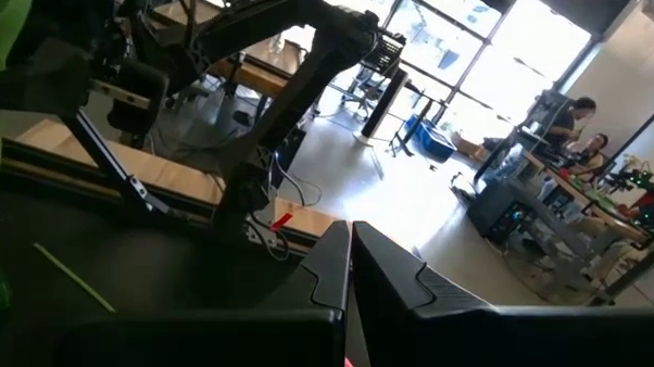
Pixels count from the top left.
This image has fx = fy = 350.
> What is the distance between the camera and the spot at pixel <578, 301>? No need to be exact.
Around 3.0 m
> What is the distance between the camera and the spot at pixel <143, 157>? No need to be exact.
Around 0.7 m
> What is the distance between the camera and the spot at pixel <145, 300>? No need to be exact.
Around 0.4 m
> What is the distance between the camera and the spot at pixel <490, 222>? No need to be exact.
Around 3.3 m
